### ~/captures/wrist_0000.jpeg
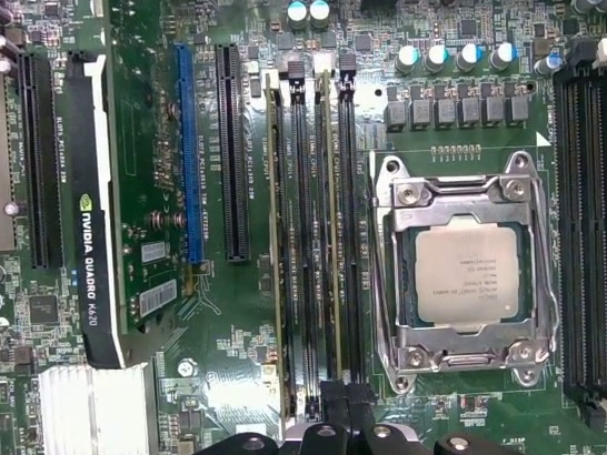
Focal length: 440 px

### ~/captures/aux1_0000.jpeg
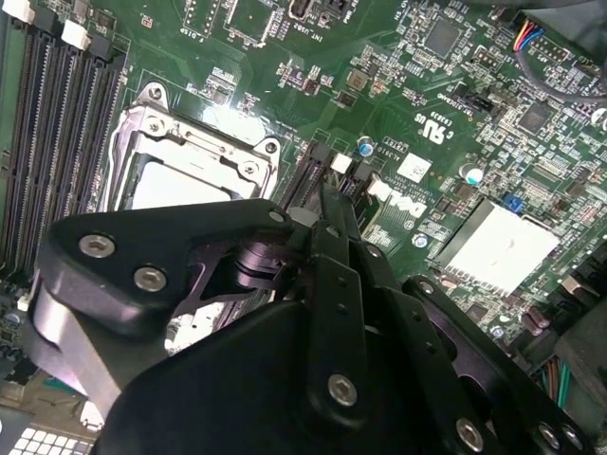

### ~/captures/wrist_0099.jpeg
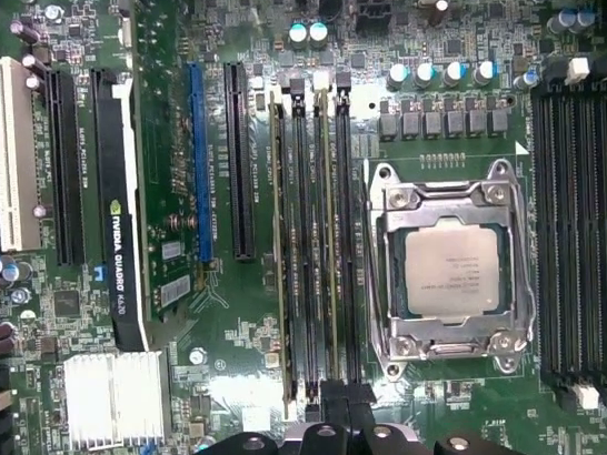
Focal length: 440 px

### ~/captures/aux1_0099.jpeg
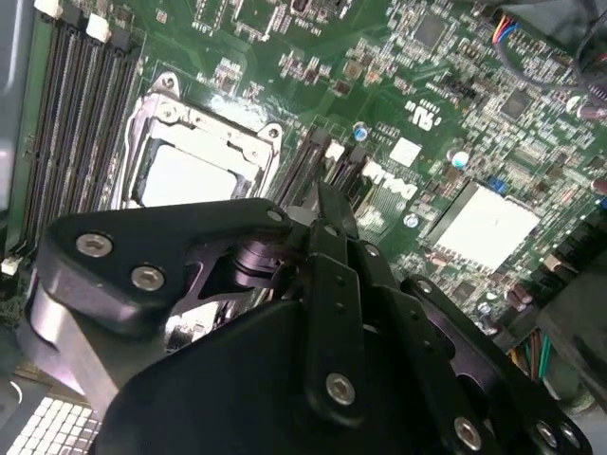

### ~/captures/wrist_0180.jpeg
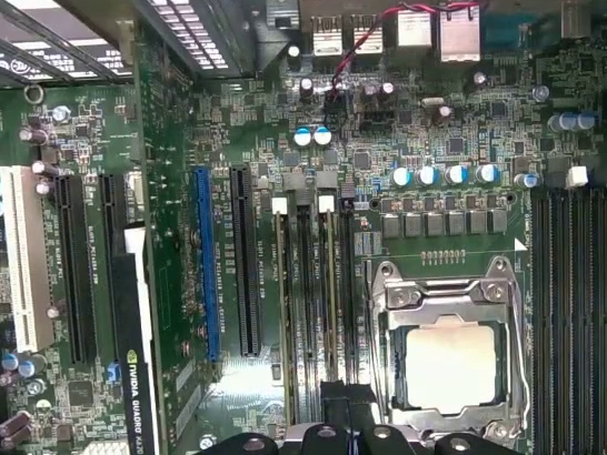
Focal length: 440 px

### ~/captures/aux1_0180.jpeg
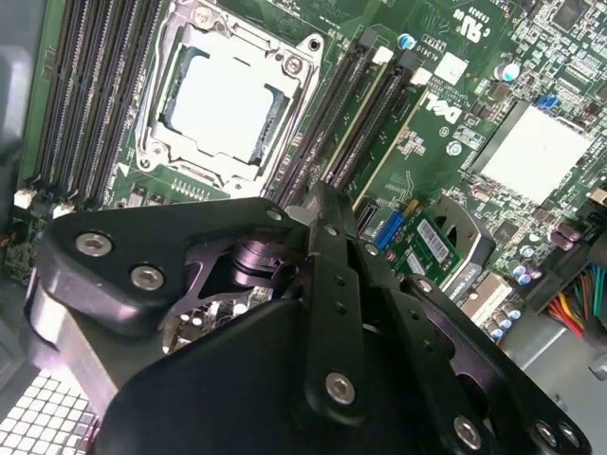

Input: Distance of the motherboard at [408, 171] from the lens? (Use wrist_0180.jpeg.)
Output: approx. 20.3 cm
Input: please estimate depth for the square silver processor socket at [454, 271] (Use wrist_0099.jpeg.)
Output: approx. 20.0 cm
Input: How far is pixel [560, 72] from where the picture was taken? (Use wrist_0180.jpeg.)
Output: approx. 20.8 cm
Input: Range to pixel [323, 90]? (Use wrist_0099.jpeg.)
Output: approx. 18.4 cm
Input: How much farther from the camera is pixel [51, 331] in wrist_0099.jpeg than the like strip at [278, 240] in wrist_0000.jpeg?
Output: 2.8 cm
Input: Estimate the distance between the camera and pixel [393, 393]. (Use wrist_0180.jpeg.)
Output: approx. 21.2 cm
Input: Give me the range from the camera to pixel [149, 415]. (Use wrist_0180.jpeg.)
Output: approx. 14.8 cm
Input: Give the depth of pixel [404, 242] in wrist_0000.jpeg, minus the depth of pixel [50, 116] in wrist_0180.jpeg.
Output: -2.8 cm
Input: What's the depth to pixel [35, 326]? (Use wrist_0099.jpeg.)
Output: approx. 21.2 cm
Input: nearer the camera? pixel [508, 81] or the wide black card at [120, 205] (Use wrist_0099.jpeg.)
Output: the wide black card at [120, 205]
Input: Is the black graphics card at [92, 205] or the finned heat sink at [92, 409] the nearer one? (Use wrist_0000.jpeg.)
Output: the black graphics card
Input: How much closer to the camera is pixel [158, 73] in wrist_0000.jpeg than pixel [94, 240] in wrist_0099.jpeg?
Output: 5.6 cm
